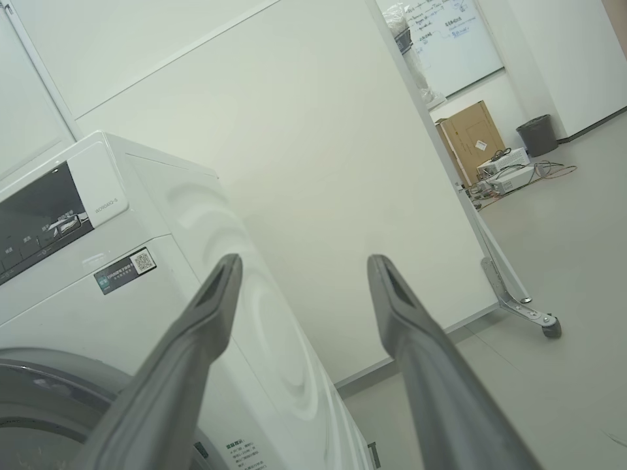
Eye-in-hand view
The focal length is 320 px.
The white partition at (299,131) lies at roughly 97 centimeters from the camera.
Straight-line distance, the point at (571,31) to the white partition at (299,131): 274 centimeters.
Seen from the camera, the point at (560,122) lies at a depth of 259 centimeters.
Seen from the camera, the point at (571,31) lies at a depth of 249 centimeters.
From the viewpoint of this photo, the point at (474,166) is 291 centimeters away.
